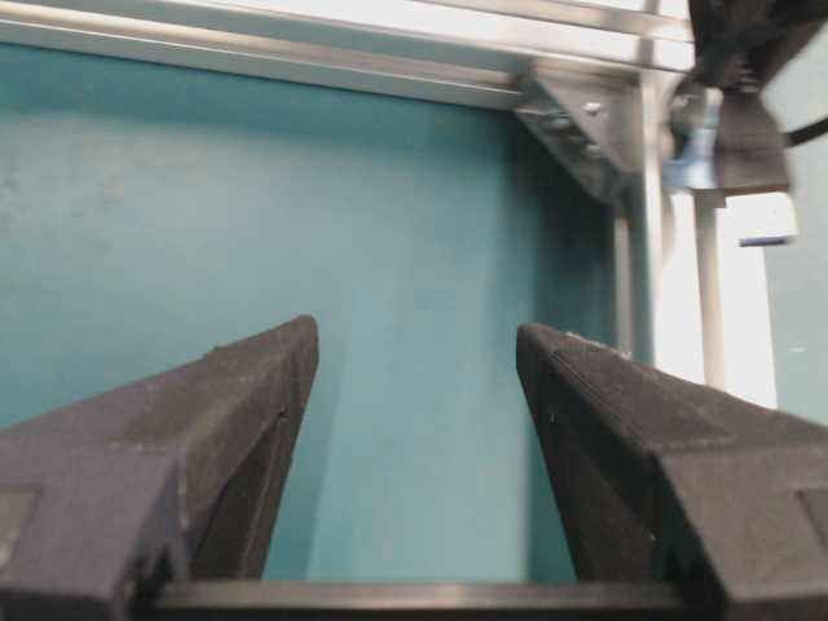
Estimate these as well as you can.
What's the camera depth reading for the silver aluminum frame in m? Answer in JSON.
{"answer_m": 0.206}
